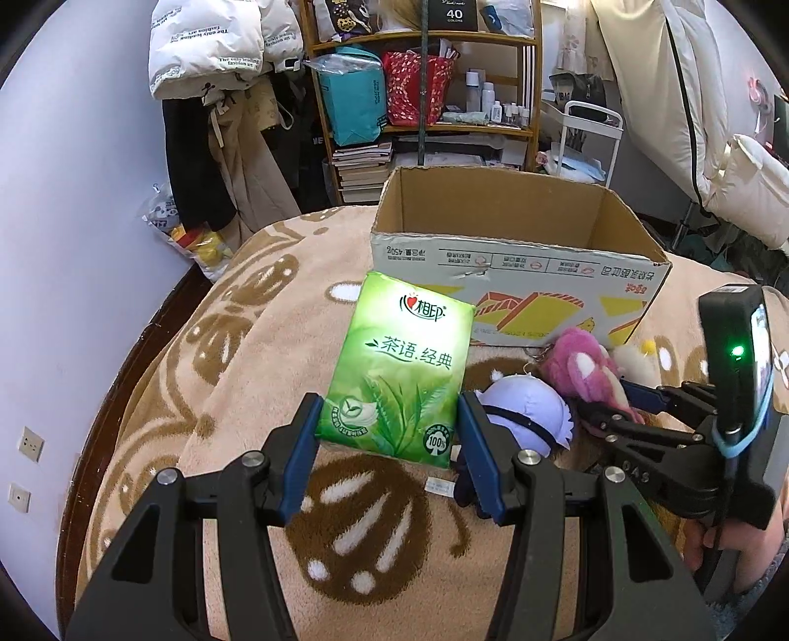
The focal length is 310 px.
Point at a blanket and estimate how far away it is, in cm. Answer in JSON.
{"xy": [423, 568], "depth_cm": 15.6}
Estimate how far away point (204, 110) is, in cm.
59.2
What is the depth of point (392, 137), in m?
0.872
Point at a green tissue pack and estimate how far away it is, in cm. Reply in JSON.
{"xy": [393, 395], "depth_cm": 10.7}
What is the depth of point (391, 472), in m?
0.202
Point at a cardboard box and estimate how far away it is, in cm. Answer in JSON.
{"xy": [546, 254], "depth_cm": 17.9}
